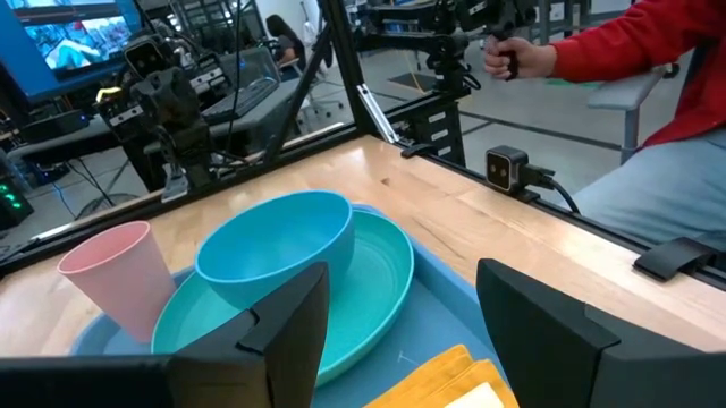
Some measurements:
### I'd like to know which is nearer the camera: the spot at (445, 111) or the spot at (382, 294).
spot at (382, 294)

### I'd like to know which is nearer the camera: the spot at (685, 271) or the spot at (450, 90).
spot at (685, 271)

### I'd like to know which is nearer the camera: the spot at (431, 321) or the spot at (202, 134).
spot at (431, 321)

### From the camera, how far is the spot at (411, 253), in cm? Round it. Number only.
34

